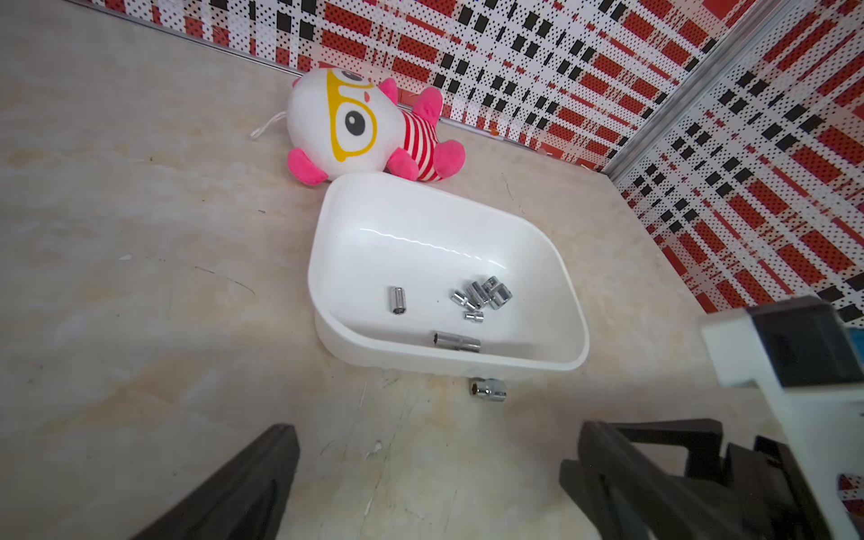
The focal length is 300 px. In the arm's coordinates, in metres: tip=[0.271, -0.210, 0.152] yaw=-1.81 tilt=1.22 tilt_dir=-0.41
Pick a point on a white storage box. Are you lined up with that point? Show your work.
White storage box: at (403, 235)
Spot straight below the gripper: (345, 495)
Offset right in the picture ≈ 0.019 m
Offset up in the picture ≈ 0.219 m
Picture right, in the arm's axes = (cos(yaw), sin(yaw)) = (cos(-1.81), sin(-1.81)) = (-0.237, -0.972)
Picture up, in the arm's axes = (-sin(yaw), cos(yaw)) = (0.972, -0.237)
Move = offset right * picture right + offset up * picture up = 0.019 * (-0.237, -0.972) + 0.219 * (0.972, -0.237) = (0.208, -0.070) m
Target = tip + move = (0.271, -0.210) + (0.208, -0.070) = (0.479, -0.280) m
Length of the move = sqrt(0.208^2 + (-0.070)^2) = 0.219 m
Lined up (within 0.02 m)? 0.219 >= 0.02, so no
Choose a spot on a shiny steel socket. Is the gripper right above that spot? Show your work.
Shiny steel socket: at (454, 340)
Spot straight below the gripper: (345, 495)
Offset right in the picture ≈ 0.080 m
Offset up in the picture ≈ 0.116 m
Picture right, in the arm's axes = (cos(yaw), sin(yaw)) = (cos(-1.81), sin(-1.81)) = (-0.237, -0.972)
Picture up, in the arm's axes = (-sin(yaw), cos(yaw)) = (0.972, -0.237)
Move = offset right * picture right + offset up * picture up = 0.080 * (-0.237, -0.972) + 0.116 * (0.972, -0.237) = (0.094, -0.105) m
Target = tip + move = (0.271, -0.210) + (0.094, -0.105) = (0.365, -0.315) m
Length of the move = sqrt(0.094^2 + (-0.105)^2) = 0.141 m
Lined up (within 0.02 m)? 0.141 >= 0.02, so no
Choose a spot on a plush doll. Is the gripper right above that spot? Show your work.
Plush doll: at (352, 132)
Spot straight below the gripper: (345, 495)
Offset right in the picture ≈ -0.059 m (as if seen from straight overhead; perspective puts the point's pixel right of the landing spot)
Offset up in the picture ≈ 0.268 m
Picture right, in the arm's axes = (cos(yaw), sin(yaw)) = (cos(-1.81), sin(-1.81)) = (-0.237, -0.972)
Picture up, in the arm's axes = (-sin(yaw), cos(yaw)) = (0.972, -0.237)
Move = offset right * picture right + offset up * picture up = -0.059 * (-0.237, -0.972) + 0.268 * (0.972, -0.237) = (0.274, -0.006) m
Target = tip + move = (0.271, -0.210) + (0.274, -0.006) = (0.545, -0.216) m
Length of the move = sqrt(0.274^2 + (-0.006)^2) = 0.274 m
Lined up (within 0.02 m)? 0.274 >= 0.02, so no
